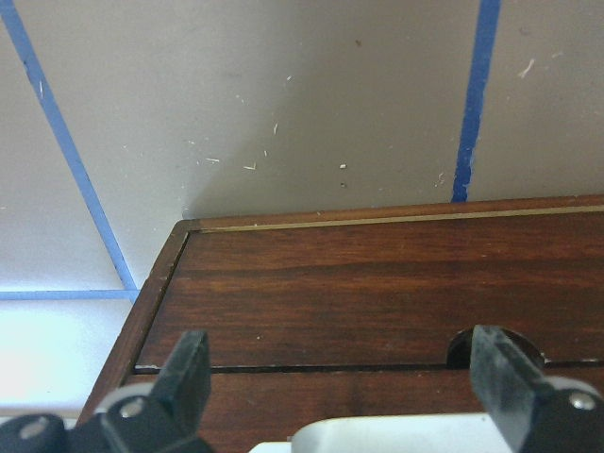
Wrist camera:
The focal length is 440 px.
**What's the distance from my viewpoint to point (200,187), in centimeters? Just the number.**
28.0

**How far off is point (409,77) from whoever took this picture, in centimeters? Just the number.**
23.0

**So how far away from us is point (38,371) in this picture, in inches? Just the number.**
16.6

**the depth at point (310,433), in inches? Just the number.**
6.9

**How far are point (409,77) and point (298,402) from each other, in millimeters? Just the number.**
167

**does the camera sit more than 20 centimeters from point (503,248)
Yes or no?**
Yes

